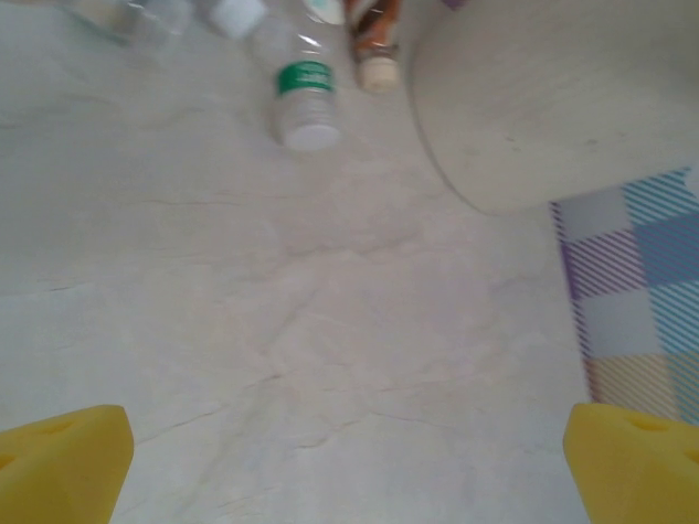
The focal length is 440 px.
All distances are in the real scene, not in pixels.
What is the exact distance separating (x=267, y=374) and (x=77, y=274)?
0.382 feet

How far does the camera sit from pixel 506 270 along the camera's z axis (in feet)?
1.605

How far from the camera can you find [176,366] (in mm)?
226

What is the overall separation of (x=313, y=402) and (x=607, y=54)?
1.035 ft

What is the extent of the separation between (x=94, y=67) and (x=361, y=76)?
216 millimetres

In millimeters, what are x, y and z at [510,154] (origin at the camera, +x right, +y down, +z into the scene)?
(145, -96, 390)

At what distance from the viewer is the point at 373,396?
1.029ft

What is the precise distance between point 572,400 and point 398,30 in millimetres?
475

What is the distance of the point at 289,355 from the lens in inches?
10.79

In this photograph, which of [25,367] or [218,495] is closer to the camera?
[25,367]

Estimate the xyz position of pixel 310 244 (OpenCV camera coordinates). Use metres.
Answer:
(-0.027, -0.012, 0.306)

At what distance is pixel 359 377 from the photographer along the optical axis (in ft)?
1.013

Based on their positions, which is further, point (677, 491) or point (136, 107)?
point (136, 107)

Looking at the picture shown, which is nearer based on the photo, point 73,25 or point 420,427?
point 73,25

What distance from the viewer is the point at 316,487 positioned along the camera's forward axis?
0.868 ft

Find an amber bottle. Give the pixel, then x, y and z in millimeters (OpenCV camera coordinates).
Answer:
[374,43], at (21, -184, 365)

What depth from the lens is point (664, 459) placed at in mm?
66

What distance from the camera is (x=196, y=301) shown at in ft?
0.789
